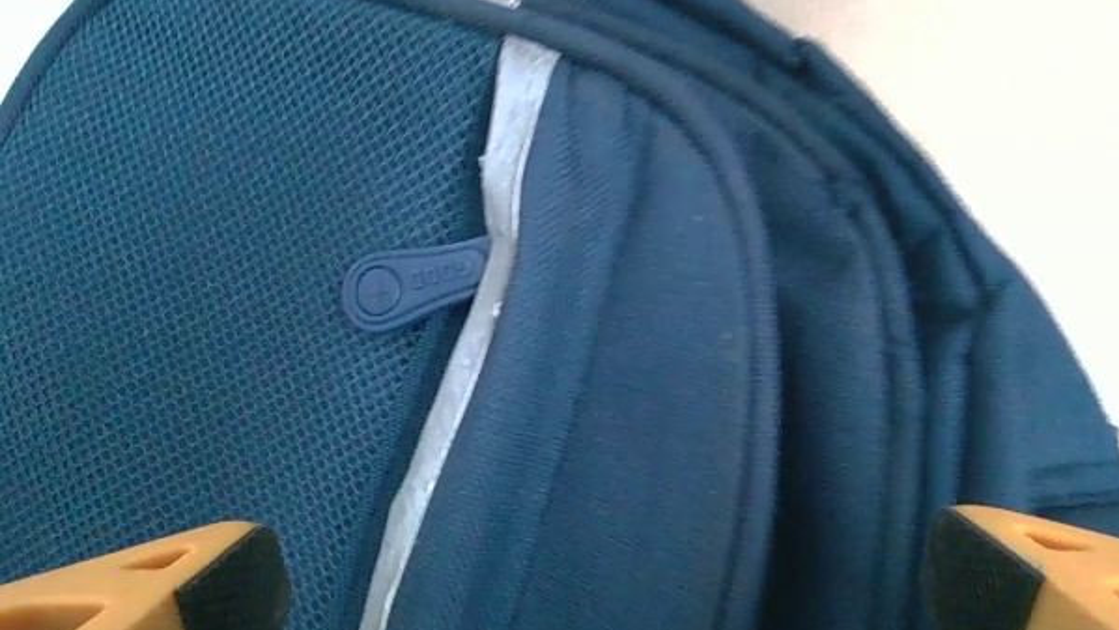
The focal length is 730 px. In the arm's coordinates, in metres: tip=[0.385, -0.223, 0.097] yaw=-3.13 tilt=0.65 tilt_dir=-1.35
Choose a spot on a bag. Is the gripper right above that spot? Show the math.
Bag: pixel (604, 414)
Where the gripper would land: (606, 533)
Offset right in the image ≈ 0.000 m
Offset up in the image ≈ 0.017 m
Image right, in the arm's axes = (cos(yaw), sin(yaw)) = (cos(-3.13), sin(-3.13)) = (-1.000, -0.012)
Image up, in the arm's axes = (-sin(yaw), cos(yaw)) = (0.012, -1.000)
Move = offset right · image right + offset up · image up = 0.000 · (-1.000, -0.012) + 0.017 · (0.012, -1.000) = (0.000, -0.017) m
New position = tip + move = (0.385, -0.223) + (0.000, -0.017) = (0.385, -0.240) m
Distance to move = √(0.000² + (-0.017)²) = 0.017 m
Lined up (within 0.02 m)? 0.017 < 0.02, so yes
